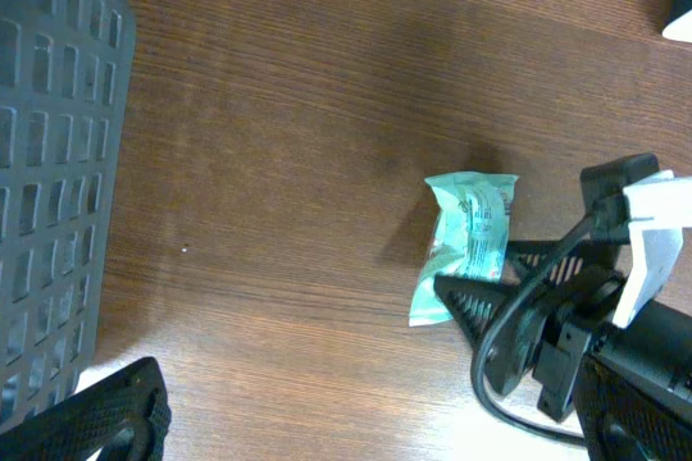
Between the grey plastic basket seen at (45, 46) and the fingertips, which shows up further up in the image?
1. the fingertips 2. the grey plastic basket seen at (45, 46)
2
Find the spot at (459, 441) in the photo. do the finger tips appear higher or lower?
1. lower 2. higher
2
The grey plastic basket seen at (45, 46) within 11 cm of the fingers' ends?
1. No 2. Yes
1
